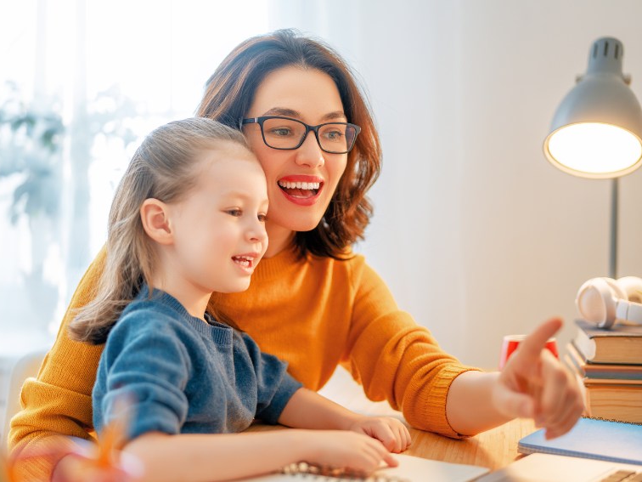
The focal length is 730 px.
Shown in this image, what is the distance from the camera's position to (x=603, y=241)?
1.94 metres

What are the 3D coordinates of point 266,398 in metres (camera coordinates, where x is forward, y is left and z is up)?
(1.00, 0.07, -0.21)

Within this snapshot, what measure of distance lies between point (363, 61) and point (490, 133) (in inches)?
15.5

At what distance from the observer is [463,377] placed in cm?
104

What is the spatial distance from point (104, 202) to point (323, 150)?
132 centimetres

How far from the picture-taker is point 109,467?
1.45 ft

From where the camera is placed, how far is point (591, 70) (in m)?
1.59

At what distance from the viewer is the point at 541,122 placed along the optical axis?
6.44 ft

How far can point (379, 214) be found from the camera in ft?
6.65

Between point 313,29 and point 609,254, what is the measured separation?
0.99 m

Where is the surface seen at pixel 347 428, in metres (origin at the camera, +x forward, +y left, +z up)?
(0.99, -0.04, -0.25)

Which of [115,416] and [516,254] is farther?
[516,254]

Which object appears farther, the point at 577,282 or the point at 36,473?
the point at 577,282

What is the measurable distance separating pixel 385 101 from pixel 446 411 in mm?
1157

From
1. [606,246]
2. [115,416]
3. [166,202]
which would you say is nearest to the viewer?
[115,416]

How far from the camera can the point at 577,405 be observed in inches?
27.1

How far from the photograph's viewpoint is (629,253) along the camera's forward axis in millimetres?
1898

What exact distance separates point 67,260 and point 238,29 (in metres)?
0.88

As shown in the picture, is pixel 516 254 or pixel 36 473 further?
pixel 516 254

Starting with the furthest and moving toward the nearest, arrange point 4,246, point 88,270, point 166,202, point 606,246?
point 4,246 → point 606,246 → point 88,270 → point 166,202

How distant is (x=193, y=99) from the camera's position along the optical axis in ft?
7.12

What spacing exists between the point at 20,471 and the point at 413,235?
1407 millimetres

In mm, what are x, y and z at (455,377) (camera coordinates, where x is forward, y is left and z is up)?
(1056, -193, -196)
